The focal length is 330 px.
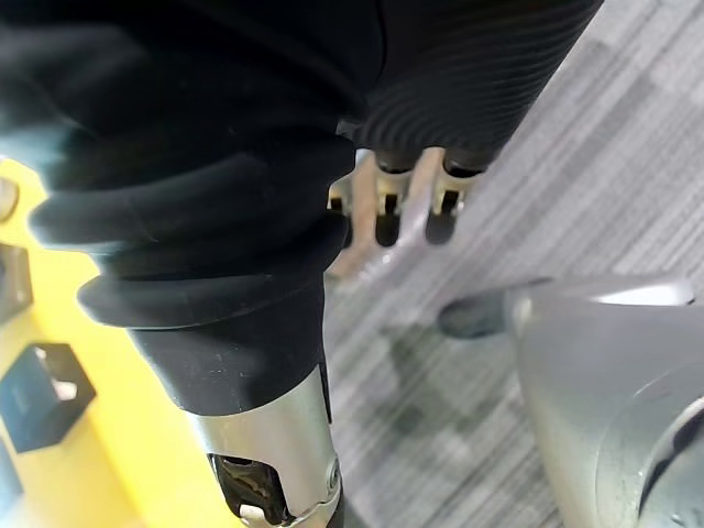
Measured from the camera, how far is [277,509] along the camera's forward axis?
0.082 metres

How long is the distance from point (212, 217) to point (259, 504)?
0.071 m

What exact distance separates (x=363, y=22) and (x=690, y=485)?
0.641ft

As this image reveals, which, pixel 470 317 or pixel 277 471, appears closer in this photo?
pixel 277 471

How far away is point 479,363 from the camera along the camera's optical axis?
1.638 feet

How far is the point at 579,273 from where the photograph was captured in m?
0.474

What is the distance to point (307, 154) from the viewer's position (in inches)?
2.18

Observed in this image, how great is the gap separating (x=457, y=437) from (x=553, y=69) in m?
0.516

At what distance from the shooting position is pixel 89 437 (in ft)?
1.456

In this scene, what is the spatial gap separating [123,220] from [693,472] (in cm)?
20.6

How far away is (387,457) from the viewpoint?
1.703 feet

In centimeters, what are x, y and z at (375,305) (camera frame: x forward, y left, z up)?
(55.8, -5.4, -4.4)

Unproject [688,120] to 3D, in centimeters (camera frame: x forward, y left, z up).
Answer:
(45.4, -48.2, 22.2)

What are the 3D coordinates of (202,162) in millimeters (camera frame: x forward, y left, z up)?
(46, 19, 16)

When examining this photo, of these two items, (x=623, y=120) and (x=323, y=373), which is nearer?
(x=323, y=373)

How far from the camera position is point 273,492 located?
7.9cm

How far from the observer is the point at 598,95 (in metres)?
0.495

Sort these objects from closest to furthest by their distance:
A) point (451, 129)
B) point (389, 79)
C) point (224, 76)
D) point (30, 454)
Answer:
point (224, 76) < point (389, 79) < point (451, 129) < point (30, 454)

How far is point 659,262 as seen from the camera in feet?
1.465

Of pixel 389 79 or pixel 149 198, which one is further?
pixel 389 79

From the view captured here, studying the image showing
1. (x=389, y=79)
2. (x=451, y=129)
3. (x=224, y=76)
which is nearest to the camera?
(x=224, y=76)

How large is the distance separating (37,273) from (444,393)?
26.00 inches

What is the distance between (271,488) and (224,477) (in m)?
0.011
